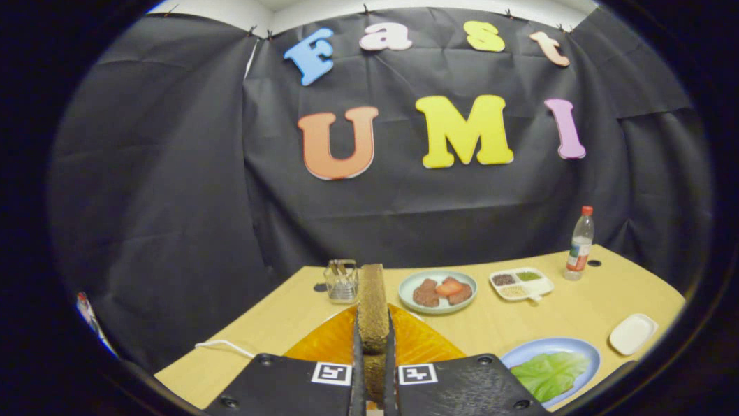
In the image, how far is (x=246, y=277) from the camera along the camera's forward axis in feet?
2.525

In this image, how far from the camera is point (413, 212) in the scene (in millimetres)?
790

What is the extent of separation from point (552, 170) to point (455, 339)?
80.8 cm

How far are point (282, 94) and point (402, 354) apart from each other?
3.478 feet

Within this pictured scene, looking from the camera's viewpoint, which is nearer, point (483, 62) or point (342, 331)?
point (342, 331)

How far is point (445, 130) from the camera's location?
74.2 centimetres

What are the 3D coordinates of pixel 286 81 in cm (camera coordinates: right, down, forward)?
(-39.2, -65.4, 81.5)

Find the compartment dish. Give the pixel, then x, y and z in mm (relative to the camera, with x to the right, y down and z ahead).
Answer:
(520, 283), at (389, 230, 458)

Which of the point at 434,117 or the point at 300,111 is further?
the point at 300,111

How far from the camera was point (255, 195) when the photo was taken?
2.794 feet

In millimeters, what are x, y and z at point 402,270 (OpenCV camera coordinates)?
(104, 231, 689)

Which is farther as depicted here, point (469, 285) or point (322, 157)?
point (322, 157)

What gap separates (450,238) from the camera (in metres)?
0.775

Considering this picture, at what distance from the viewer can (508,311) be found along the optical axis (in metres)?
0.375

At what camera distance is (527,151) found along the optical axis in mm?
685

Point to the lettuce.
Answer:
(547, 374)

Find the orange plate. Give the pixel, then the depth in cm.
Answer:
[418,340], 9.0 cm

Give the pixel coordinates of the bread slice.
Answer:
[372,309]

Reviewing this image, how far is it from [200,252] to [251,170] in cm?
43.6

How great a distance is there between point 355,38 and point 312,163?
71.1 centimetres

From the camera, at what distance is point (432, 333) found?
96 mm
